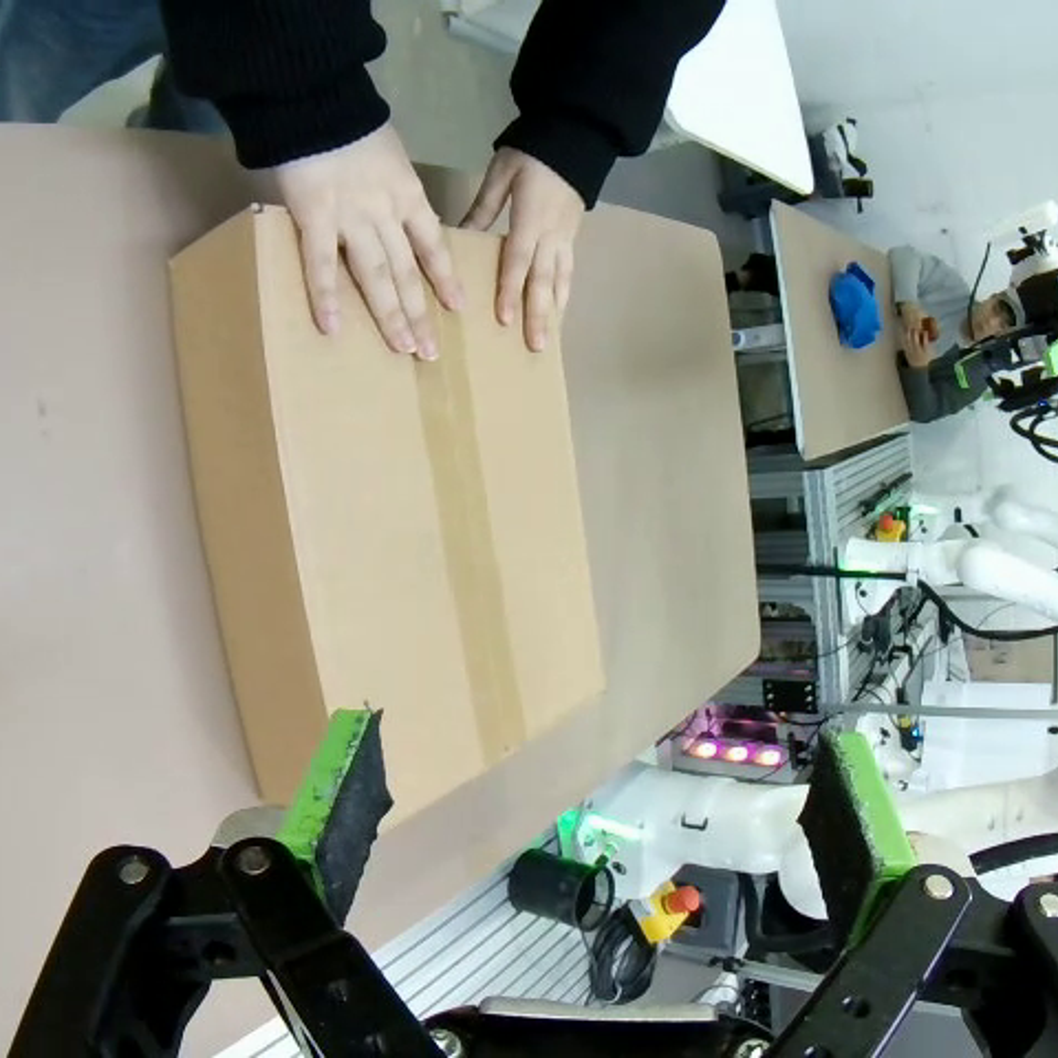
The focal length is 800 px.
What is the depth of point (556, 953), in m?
0.964
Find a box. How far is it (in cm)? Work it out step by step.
Position in the image: (389, 505)
Edges: (361, 298), (428, 803)
Span in pixels = √((428 − 361)² + (803 − 298)²) = 509 px
True span ≈ 30.1 cm
Distance from the camera = focal length × true span / span in pixels = 800 × 30.1 / 509 = 47.3 cm
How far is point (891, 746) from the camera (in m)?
2.019
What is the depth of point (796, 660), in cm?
203.2
